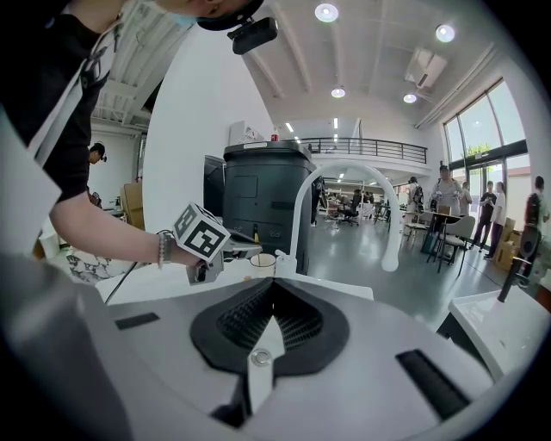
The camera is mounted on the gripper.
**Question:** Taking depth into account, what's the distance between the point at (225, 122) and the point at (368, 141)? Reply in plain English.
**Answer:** The point at (225, 122) and the point at (368, 141) are 500.4 cm apart.

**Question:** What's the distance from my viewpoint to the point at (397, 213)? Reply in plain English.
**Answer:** The camera is separated from the point at (397, 213) by 15.8 cm.

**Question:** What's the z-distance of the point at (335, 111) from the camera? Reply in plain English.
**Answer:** The camera is separated from the point at (335, 111) by 400.7 cm.

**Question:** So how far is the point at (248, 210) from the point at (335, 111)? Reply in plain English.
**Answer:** As the crow flies, the point at (248, 210) to the point at (335, 111) is 579.5 cm.

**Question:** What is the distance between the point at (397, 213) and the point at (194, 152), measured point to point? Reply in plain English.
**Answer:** The estimated distance from the point at (194, 152) to the point at (397, 213) is 72.8 cm.

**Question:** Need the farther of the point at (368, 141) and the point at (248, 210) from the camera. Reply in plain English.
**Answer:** Measured from the camera, the farther of the point at (368, 141) and the point at (248, 210) is the point at (368, 141).

